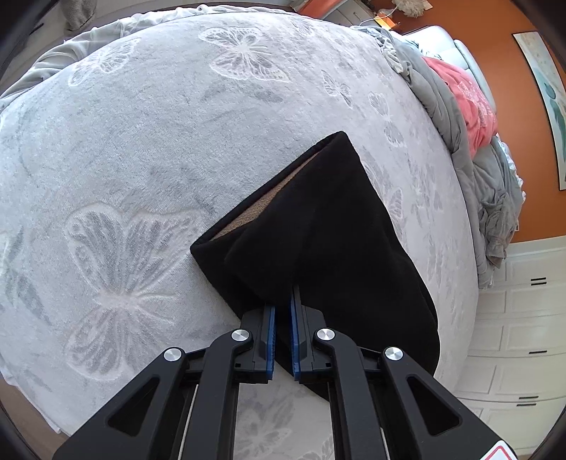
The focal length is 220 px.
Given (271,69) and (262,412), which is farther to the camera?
(271,69)

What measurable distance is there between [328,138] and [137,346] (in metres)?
0.24

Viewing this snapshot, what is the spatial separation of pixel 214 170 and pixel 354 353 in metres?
0.14

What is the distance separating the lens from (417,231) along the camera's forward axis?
345 mm

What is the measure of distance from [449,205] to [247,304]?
2.375 ft

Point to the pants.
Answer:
(318, 234)

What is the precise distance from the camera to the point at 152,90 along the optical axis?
0.12 m

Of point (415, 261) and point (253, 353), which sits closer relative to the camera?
point (253, 353)

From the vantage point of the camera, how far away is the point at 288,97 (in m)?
0.20

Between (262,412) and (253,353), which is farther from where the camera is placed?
(262,412)

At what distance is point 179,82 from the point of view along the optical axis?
134mm

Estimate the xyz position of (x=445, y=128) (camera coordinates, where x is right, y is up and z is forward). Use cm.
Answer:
(69.1, 46.5, 65.9)

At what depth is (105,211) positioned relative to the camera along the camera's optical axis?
0.10 m

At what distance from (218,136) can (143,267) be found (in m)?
0.11

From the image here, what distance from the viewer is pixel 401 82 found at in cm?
49.5

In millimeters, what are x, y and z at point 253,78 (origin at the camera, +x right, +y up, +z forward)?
(-31, 160, 176)

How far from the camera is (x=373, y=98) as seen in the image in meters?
0.32

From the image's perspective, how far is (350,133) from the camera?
0.25 m
